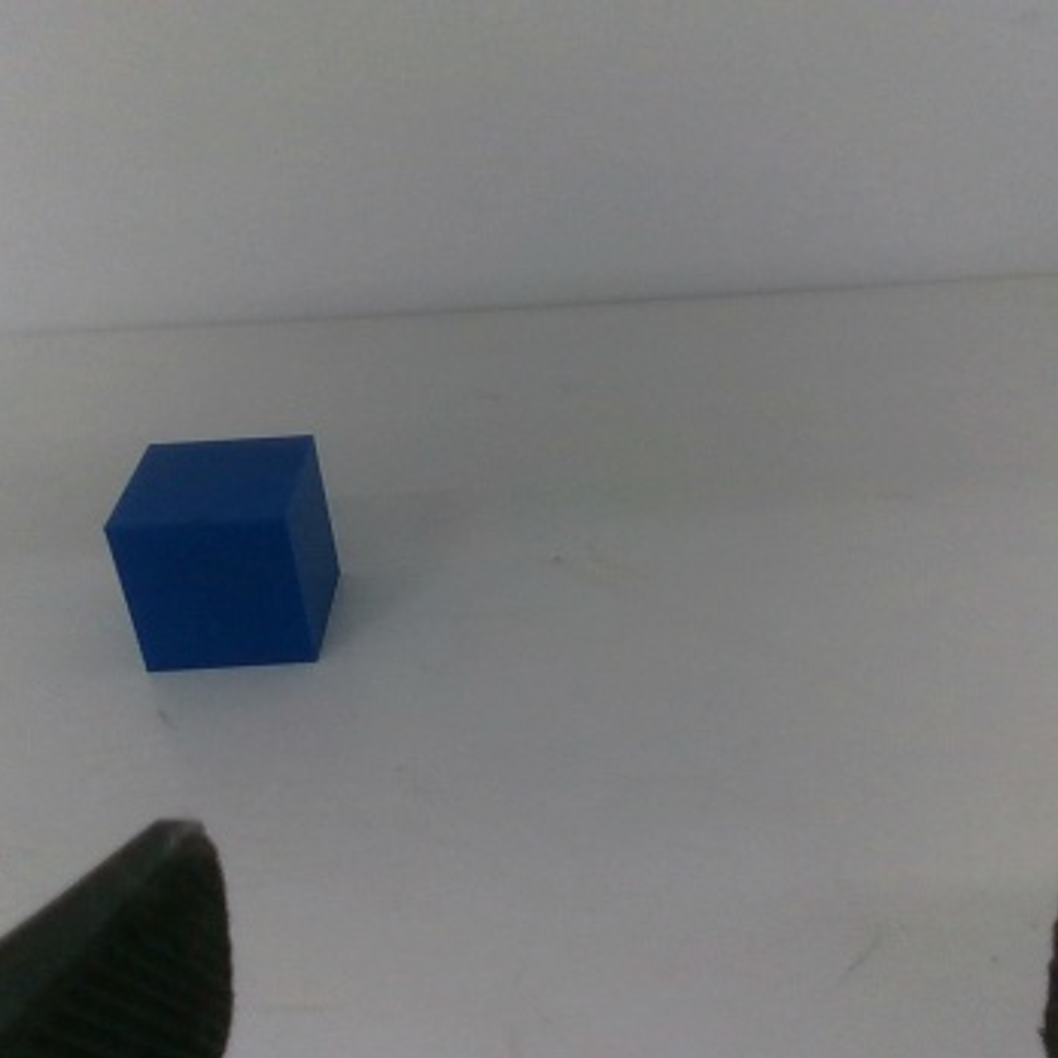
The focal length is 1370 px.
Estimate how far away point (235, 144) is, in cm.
61.5
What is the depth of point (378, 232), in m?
0.635
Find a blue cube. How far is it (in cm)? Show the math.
Location: (217, 530)
Edge pixels: (216, 440), (230, 665)
Span in pixels = √((230 - 216)² + (665 - 440)²) = 225 px
Physical span ≈ 6.8 cm
Distance = focal length × physical span / span in pixels = 1370 × 6.8 / 225 = 41.4 cm
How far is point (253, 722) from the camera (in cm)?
38.2
